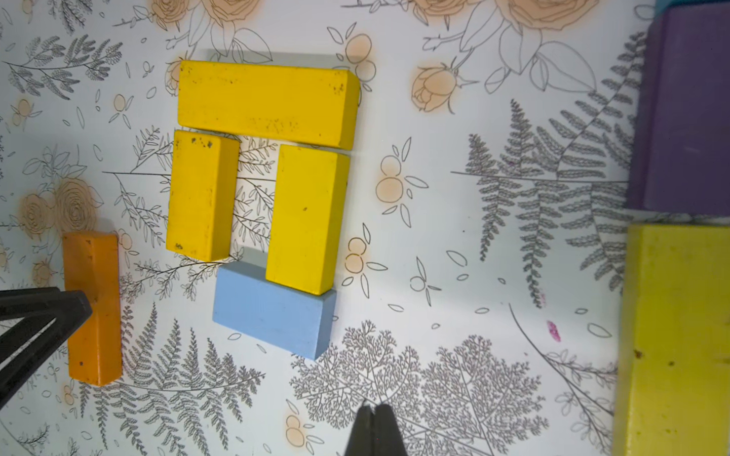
**I'm trying to tell which is farther from the camera, the spot at (179, 309) or the spot at (671, 140).**
The spot at (179, 309) is farther.

**What's the 3D distance the spot at (179, 309) to the spot at (626, 263)?**
The distance is about 22.4 cm.

**Estimate how far from the lens the spot at (723, 69) is.**
10.4 cm from the camera.

**I'd like to know how much farther the spot at (260, 65) is than the spot at (623, 65) from where the camera is.**
By about 3.3 cm.

